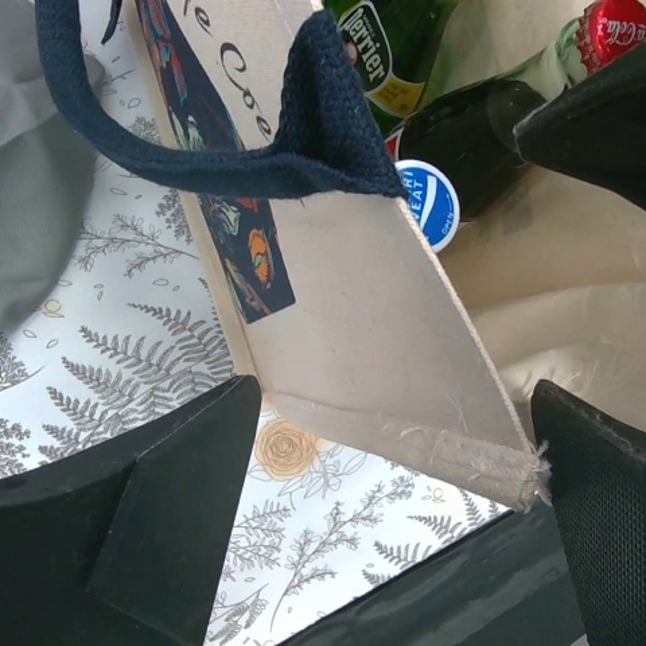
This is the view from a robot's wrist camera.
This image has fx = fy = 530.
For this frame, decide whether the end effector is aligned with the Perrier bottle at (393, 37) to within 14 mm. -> no
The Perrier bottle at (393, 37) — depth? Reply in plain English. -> The camera is separated from the Perrier bottle at (393, 37) by 235 mm.
